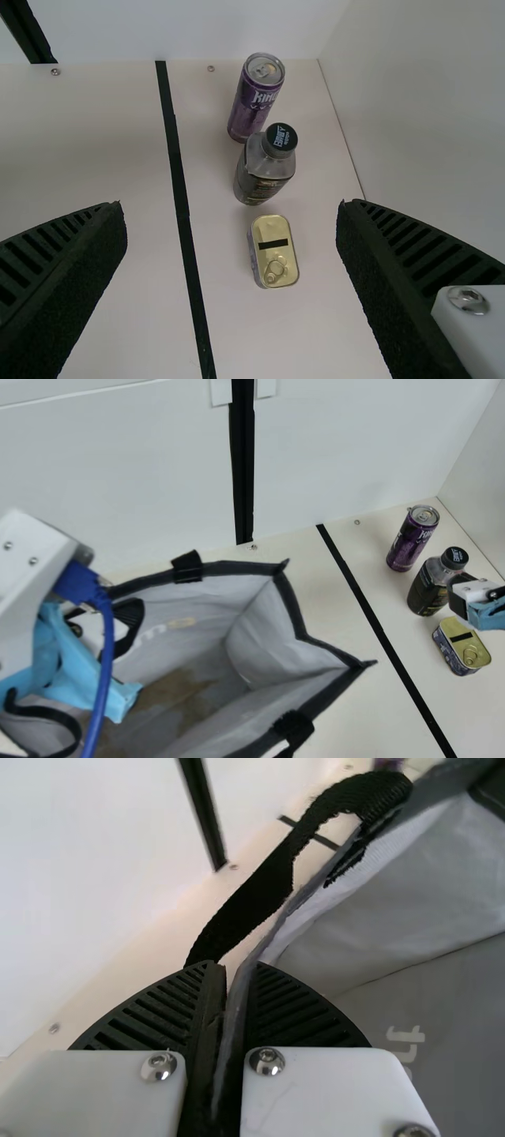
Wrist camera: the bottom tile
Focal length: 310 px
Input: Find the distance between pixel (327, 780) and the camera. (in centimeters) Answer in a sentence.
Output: Along the camera's viewing axis, pixel (327, 780) is 72.1 centimeters out.
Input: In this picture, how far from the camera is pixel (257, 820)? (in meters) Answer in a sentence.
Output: From the lens, pixel (257, 820) is about 0.637 meters away.
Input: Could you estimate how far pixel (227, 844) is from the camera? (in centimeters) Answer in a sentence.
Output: The depth of pixel (227, 844) is 61.2 centimeters.
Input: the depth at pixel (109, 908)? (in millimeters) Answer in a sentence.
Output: Pixel (109, 908) appears at a camera distance of 488 millimeters.
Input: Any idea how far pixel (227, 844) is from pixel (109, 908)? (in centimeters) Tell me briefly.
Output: Straight-line distance, pixel (227, 844) to pixel (109, 908): 25.9 centimeters.
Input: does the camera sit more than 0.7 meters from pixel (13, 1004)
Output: no
